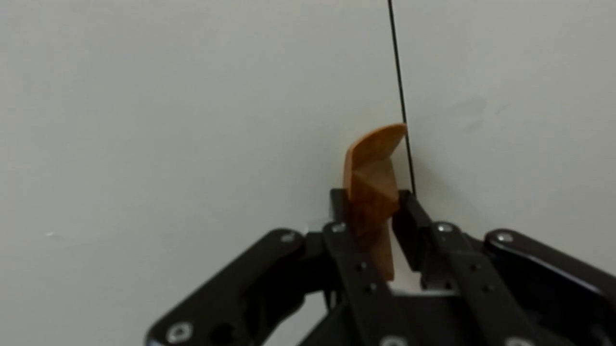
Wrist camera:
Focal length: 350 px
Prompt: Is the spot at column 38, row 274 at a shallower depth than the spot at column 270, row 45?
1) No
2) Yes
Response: 1)

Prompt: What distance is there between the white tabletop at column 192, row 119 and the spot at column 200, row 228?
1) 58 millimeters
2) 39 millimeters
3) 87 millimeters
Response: 1)

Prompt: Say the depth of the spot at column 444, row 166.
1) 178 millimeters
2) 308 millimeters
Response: 1)

